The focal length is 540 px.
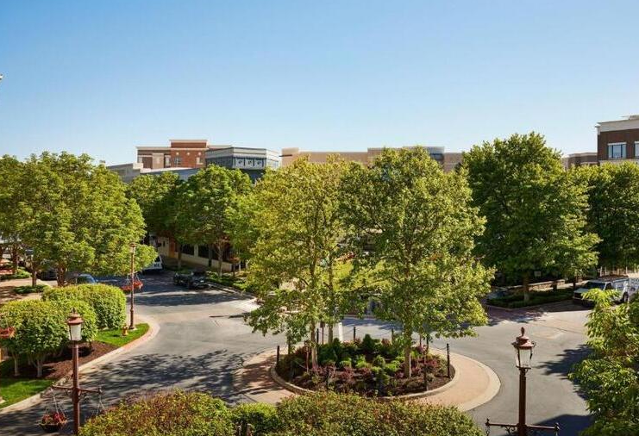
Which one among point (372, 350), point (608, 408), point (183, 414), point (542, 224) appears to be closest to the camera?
point (608, 408)

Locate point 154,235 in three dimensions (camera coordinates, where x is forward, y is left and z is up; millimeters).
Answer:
(70912, 21757, -2331)

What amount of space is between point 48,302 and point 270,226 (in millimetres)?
10771

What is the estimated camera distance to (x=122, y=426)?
38.2ft

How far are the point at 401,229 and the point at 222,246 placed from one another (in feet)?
114

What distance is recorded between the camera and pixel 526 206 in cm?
3755

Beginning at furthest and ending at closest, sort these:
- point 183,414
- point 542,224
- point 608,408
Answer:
point 542,224
point 183,414
point 608,408

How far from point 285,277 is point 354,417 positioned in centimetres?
1323

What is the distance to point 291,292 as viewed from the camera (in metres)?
23.4

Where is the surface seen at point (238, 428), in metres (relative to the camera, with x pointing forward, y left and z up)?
(12.84, 1.93, -5.01)

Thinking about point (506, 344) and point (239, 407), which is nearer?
point (239, 407)

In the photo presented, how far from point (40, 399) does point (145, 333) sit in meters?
10.2

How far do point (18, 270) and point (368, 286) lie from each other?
4443 centimetres

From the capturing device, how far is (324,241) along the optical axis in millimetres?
24254

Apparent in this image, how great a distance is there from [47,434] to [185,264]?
47095 mm

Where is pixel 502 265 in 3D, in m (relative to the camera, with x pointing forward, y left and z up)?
(38.43, -13.10, -3.43)

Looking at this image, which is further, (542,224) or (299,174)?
(542,224)

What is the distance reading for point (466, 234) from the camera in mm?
24015

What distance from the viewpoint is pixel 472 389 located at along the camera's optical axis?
22274 millimetres

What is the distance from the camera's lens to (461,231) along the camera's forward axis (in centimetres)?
2279

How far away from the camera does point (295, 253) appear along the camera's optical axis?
24.2m

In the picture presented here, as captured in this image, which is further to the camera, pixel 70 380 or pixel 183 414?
pixel 70 380

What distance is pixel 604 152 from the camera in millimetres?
71961
